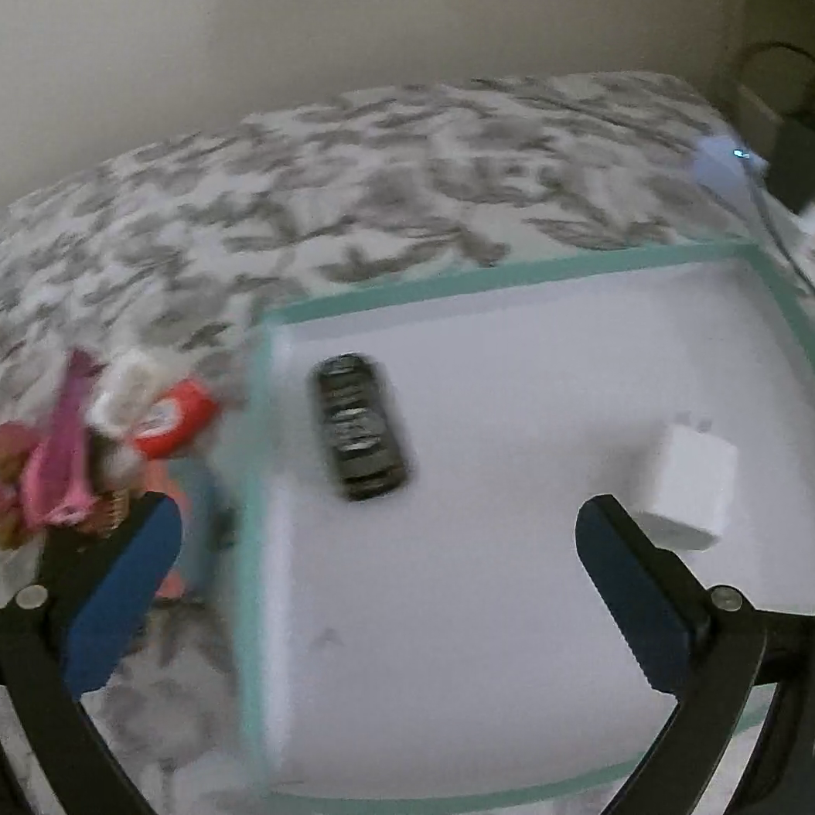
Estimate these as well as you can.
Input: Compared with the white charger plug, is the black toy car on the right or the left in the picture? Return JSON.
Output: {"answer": "left"}
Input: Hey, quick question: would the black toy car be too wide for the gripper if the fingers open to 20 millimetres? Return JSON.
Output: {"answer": true}
